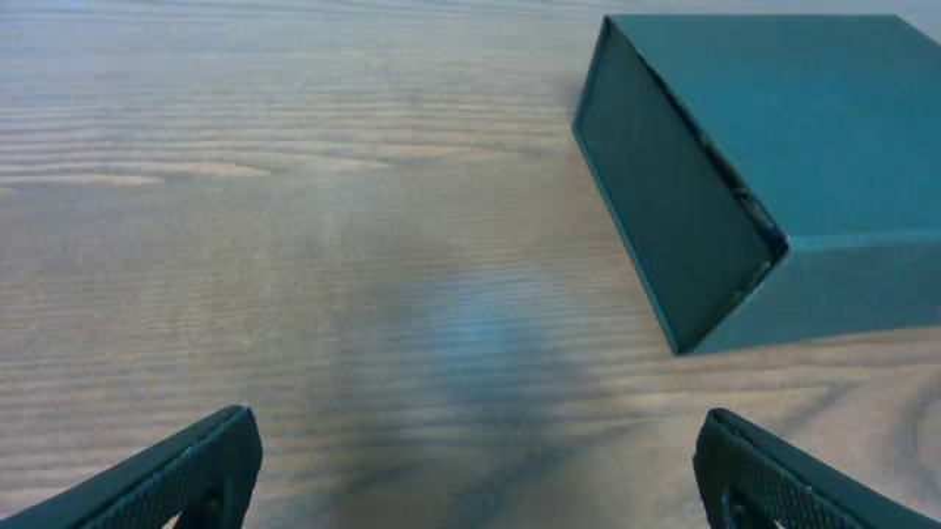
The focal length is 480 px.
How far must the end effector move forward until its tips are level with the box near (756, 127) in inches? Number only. 5.5
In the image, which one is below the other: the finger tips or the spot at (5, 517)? the spot at (5, 517)
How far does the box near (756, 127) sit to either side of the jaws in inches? right: 4.8
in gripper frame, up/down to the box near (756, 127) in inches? up: 1.4
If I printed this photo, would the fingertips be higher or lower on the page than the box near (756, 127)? lower
